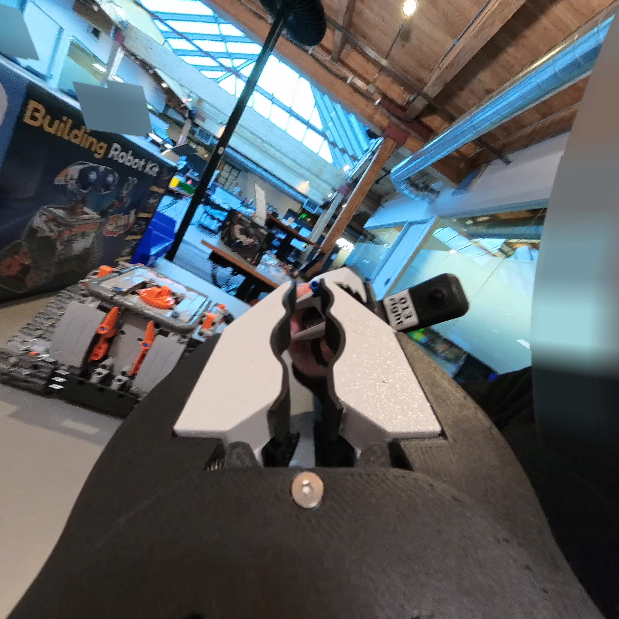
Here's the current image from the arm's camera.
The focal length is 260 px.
**Question:** For this photo, is the spot at (476, 245) or the spot at (109, 249) closer to the camera?
(A) the spot at (109, 249)
(B) the spot at (476, 245)
**Answer:** (A) the spot at (109, 249)

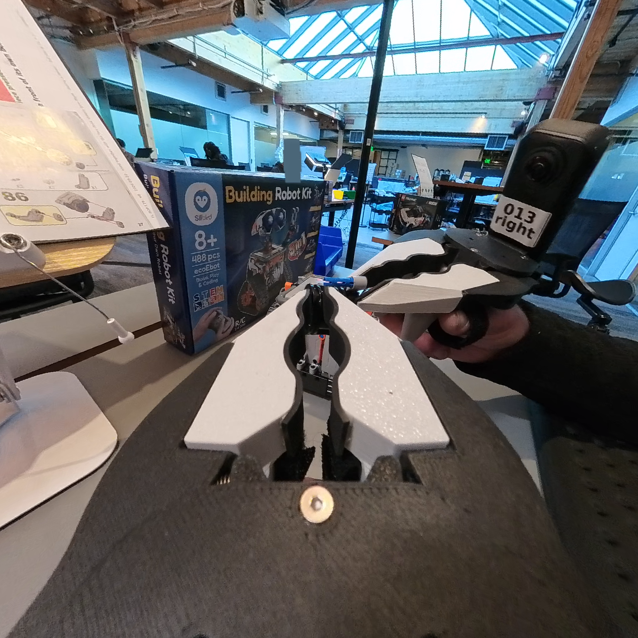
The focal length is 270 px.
**Question:** For this photo, is the spot at (560, 374) or the spot at (15, 512) closer to the camera?
(A) the spot at (15, 512)
(B) the spot at (560, 374)
**Answer:** (A) the spot at (15, 512)

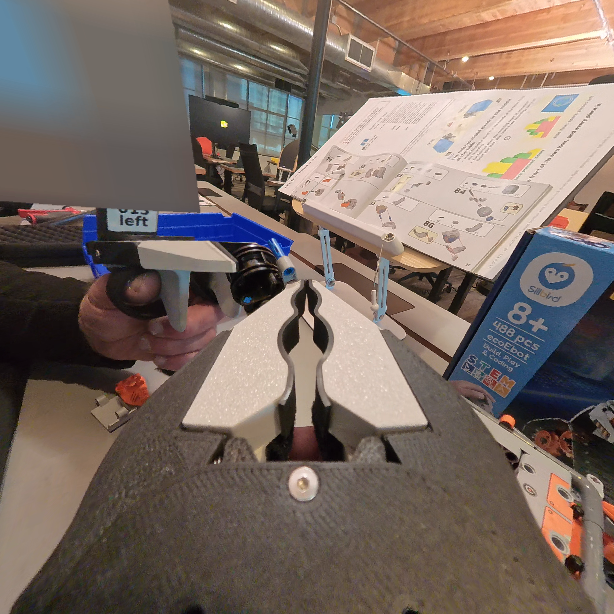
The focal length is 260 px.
**Question:** For this photo, is the spot at (355, 549) or the spot at (152, 316) closer to the camera?
(A) the spot at (355, 549)
(B) the spot at (152, 316)
**Answer:** (A) the spot at (355, 549)

